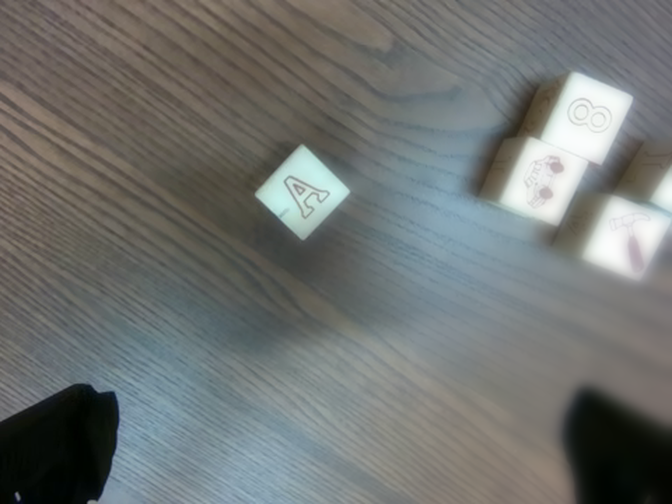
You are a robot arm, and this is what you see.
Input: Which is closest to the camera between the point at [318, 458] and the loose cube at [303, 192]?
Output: The loose cube at [303, 192].
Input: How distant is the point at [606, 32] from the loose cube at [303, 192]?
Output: Approximately 16.2 centimetres.
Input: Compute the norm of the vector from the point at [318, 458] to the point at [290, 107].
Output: Approximately 18.6 centimetres.
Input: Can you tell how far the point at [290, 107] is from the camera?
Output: Approximately 21.6 centimetres.
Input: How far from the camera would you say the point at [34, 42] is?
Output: Approximately 20.7 centimetres.
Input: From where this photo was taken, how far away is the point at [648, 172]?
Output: Approximately 20.8 centimetres.
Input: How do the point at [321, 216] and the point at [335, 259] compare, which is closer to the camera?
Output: The point at [321, 216].
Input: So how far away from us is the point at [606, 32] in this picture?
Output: Approximately 21.4 centimetres.
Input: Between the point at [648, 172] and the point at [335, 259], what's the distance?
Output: Approximately 14.9 centimetres.
